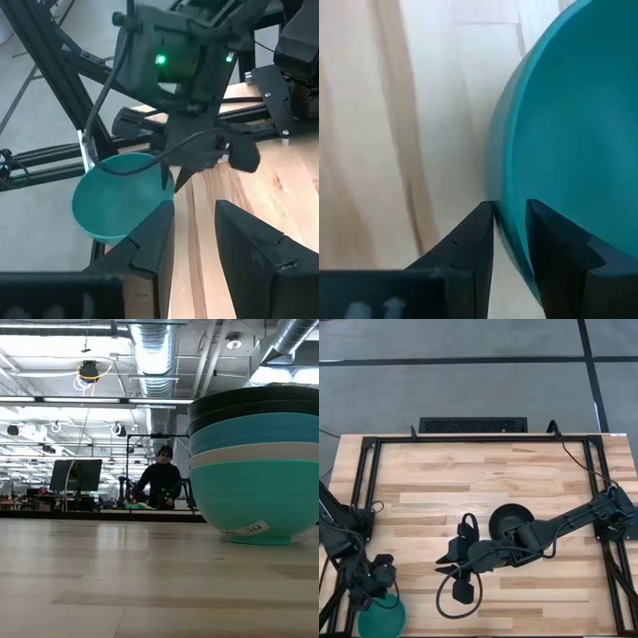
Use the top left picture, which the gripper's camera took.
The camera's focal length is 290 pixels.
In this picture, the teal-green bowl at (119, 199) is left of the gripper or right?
Left.
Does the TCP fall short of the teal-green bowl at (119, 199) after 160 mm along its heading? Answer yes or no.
Yes.
